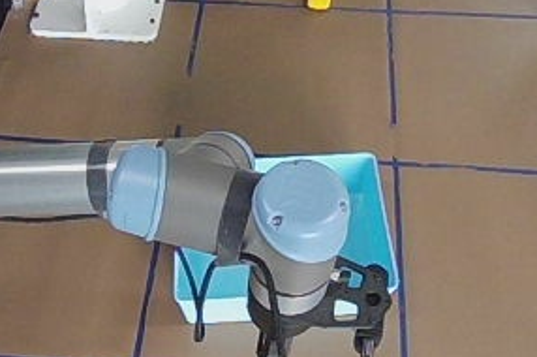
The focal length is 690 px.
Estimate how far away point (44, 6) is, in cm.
145.1
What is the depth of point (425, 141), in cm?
126.6
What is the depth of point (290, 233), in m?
0.516
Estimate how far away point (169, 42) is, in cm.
140.5
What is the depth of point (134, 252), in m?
1.132
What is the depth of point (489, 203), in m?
1.189
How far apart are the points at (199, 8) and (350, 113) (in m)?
0.416
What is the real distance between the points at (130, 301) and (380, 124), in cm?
55.5
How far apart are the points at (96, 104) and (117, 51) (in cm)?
14.2
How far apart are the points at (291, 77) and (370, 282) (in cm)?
75.5
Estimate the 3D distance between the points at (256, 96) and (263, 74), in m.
0.064
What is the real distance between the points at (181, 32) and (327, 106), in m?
0.353
